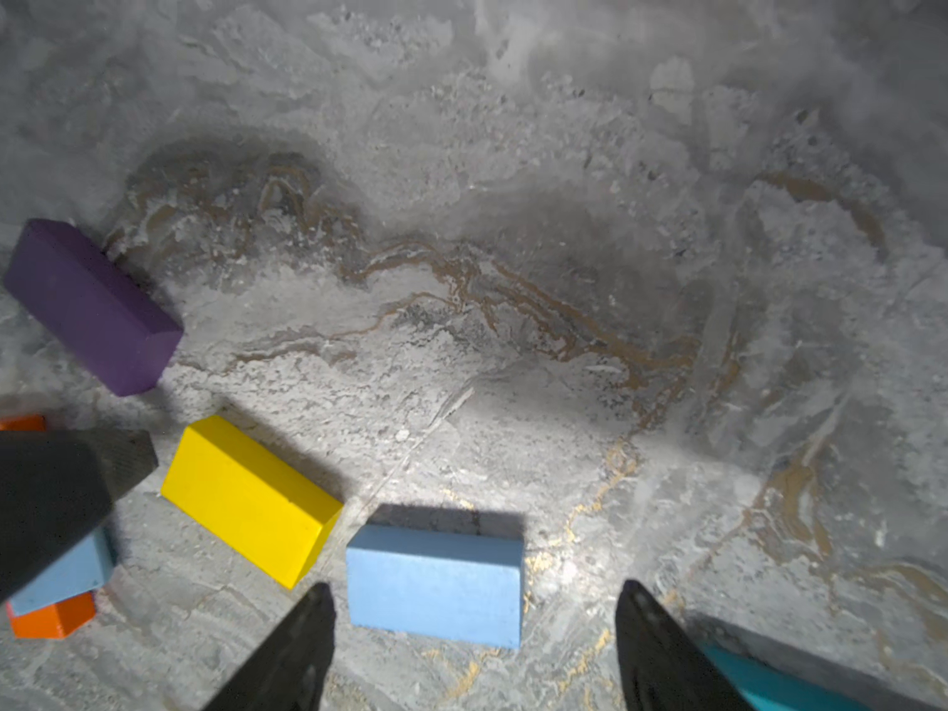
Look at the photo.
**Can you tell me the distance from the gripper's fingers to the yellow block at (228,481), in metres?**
The fingertips are 0.103m from the yellow block at (228,481).

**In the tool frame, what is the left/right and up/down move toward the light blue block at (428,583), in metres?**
To line the gripper up with the light blue block at (428,583) in its own frame, it should move 0.018m to the left and 0.032m down.

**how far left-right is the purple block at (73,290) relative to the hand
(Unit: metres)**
0.144m to the left or so.

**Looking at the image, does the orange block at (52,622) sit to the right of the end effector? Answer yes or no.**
no

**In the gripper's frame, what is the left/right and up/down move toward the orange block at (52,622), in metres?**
The sideways and vertical offset from the gripper's axis to the orange block at (52,622) is 0.180m to the left and 0.079m down.

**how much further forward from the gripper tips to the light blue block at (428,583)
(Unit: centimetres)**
3.1cm or so.

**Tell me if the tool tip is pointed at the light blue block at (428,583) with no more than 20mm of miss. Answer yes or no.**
no

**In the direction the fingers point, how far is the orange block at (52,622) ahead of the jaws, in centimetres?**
Still 4.9cm.

